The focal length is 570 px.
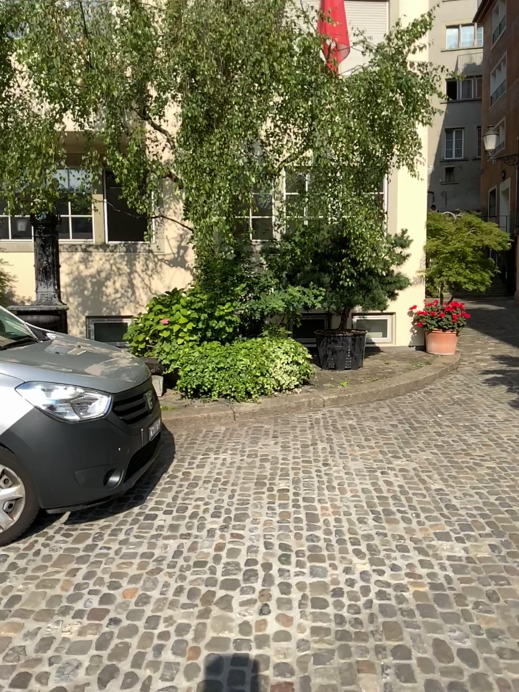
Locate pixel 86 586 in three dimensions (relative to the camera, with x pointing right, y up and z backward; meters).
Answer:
(-0.84, -1.16, -2.76)

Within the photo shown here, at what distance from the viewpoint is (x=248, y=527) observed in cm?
339

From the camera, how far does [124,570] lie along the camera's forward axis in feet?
9.51

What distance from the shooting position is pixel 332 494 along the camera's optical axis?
383 centimetres

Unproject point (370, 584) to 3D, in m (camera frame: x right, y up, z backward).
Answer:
(0.53, -1.15, -2.75)

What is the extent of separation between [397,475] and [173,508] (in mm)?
1605

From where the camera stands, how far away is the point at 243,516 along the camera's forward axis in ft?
11.6

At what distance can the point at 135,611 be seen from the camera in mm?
2557

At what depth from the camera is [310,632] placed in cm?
240

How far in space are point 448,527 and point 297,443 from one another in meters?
1.84

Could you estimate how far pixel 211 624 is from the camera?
2457 mm

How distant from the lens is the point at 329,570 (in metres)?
2.88

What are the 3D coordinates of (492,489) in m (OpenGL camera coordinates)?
(1.55, -0.98, -3.86)

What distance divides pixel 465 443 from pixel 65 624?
137 inches

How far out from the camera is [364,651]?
2291 millimetres
